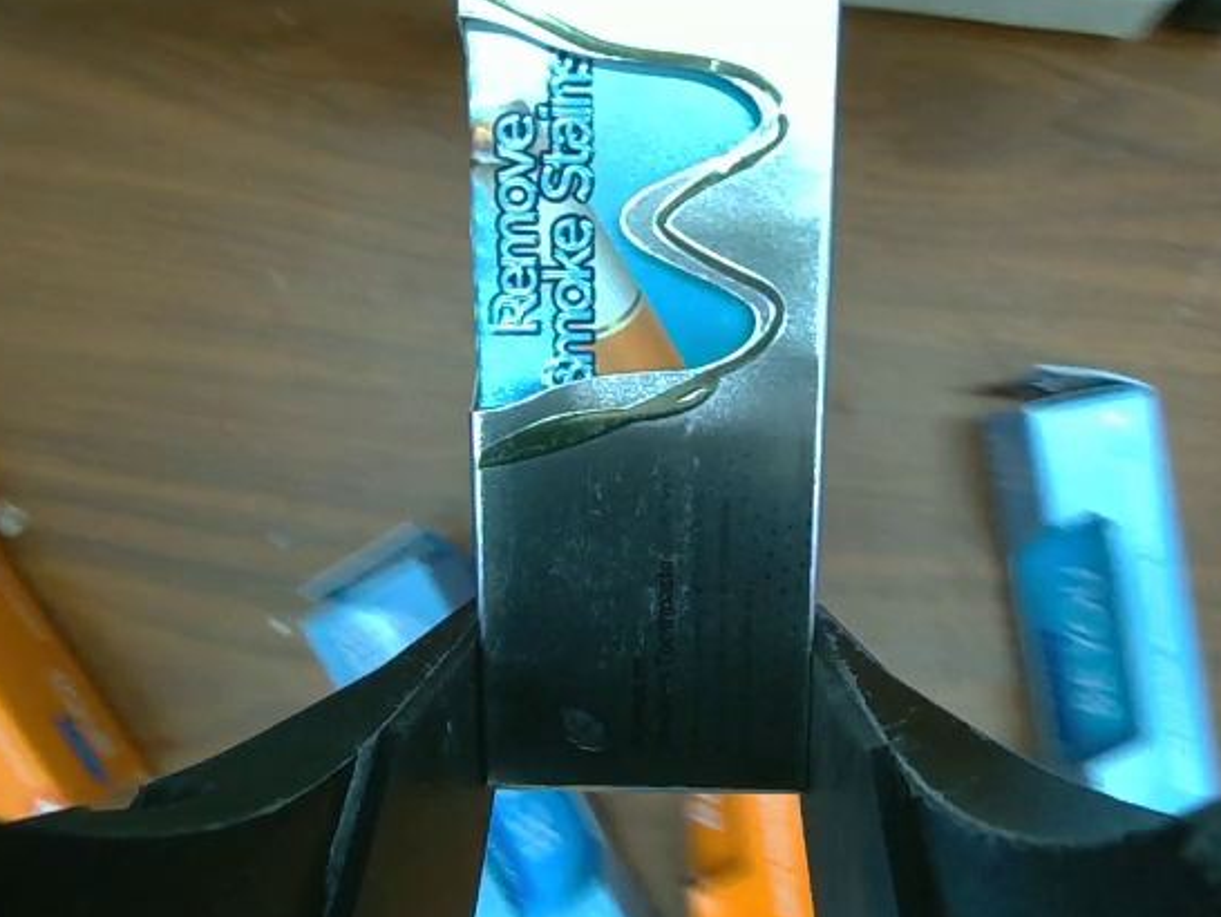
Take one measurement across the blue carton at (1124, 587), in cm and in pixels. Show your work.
True size ~ 4.6 cm
Edges: (1015, 606), (1188, 577)
Apparent size = sqrt((1188 - 1015)**2 + (606 - 577)**2) = 175 px
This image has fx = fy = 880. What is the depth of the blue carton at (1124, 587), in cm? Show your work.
Distance from the camera = focal length * true size / apparent size = 880 * 4.6 / 175 = 23.1 cm
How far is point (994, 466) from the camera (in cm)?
25.6
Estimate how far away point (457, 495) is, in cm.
26.1
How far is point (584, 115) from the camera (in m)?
0.109
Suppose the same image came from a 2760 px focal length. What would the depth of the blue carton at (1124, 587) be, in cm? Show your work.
Distance from the camera = focal length * true size / apparent size = 2760 * 4.6 / 175 = 72.5 cm
